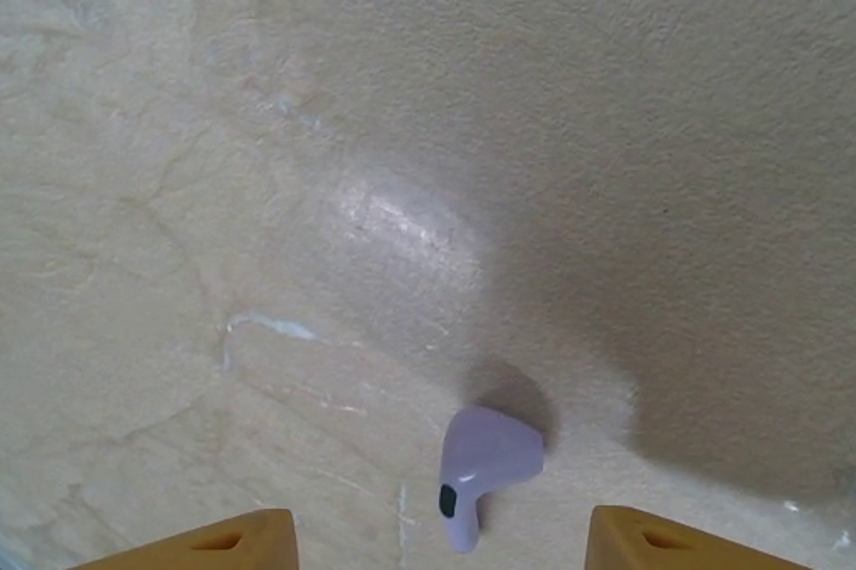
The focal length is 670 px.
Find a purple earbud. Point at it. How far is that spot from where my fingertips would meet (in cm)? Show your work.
Where the fingertips would meet: pixel (452, 552), depth ~ 9.4 cm
Purple earbud: pixel (494, 453), depth ~ 10.3 cm
Ahead = object depth - fingertip depth = 10.3 - 9.4 = 0.9 cm
Right of the fingertips ~ 0.7 cm
Down from the fingertips ~ -1.2 cm
Total distance = sqrt(ahead**2 + right**2 + down**2) = sqrt(0.9**2 + 0.7**2 + (-1.2)**2) = 1.7 cm
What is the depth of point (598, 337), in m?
0.100
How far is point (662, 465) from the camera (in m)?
0.103
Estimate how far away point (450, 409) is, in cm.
11.6
